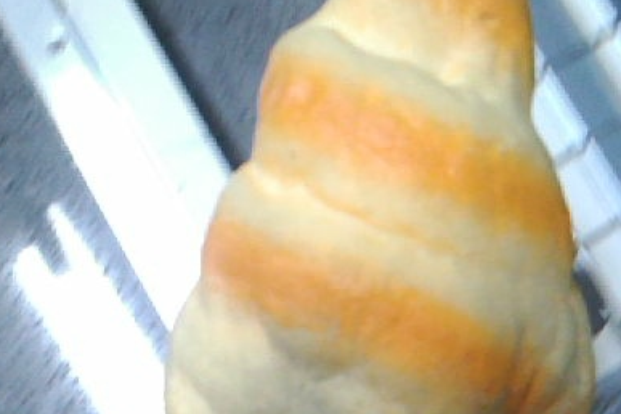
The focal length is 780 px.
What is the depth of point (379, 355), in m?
0.111
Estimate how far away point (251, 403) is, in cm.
11.5
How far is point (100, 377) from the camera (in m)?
0.277
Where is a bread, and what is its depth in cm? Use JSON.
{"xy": [382, 323], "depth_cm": 11.0}
